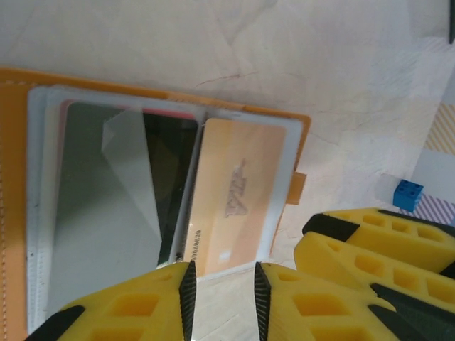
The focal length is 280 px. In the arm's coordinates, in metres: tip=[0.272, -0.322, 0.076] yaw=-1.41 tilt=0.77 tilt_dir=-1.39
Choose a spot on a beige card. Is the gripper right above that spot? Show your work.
Beige card: at (240, 152)
Going straight down, the gripper lands at: (152, 220)
Gap right in the picture ≈ 0.049 m
Gap up in the picture ≈ 0.020 m
Picture right, in the arm's axes = (cos(yaw), sin(yaw)) = (cos(-1.41), sin(-1.41)) = (0.160, -0.987)
Picture up, in the arm's axes = (-sin(yaw), cos(yaw)) = (0.987, 0.160)
Move = gap right × picture right + gap up × picture up = 0.049 × (0.160, -0.987) + 0.020 × (0.987, 0.160) = (0.028, -0.045) m
Goal = tip + move = (0.272, -0.322) + (0.028, -0.045) = (0.300, -0.367) m
Distance to move = √(0.028² + (-0.045)²) = 0.053 m
Lined up (within 0.02 m)? 0.053 ≥ 0.02, so no
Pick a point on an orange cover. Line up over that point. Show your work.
Orange cover: at (16, 81)
Going straight down, the gripper lands at: (152, 220)
Gap right in the picture ≈ -0.034 m
Gap up in the picture ≈ 0.061 m
Picture right, in the arm's axes = (cos(yaw), sin(yaw)) = (cos(-1.41), sin(-1.41)) = (0.160, -0.987)
Picture up, in the arm's axes = (-sin(yaw), cos(yaw)) = (0.987, 0.160)
Move = gap right × picture right + gap up × picture up = -0.034 × (0.160, -0.987) + 0.061 × (0.987, 0.160) = (0.055, 0.043) m
Goal = tip + move = (0.272, -0.322) + (0.055, 0.043) = (0.327, -0.279) m
Distance to move = √(0.055² + 0.043²) = 0.070 m
Already lined up (within 0.02 m)? 0.070 ≥ 0.02, so no
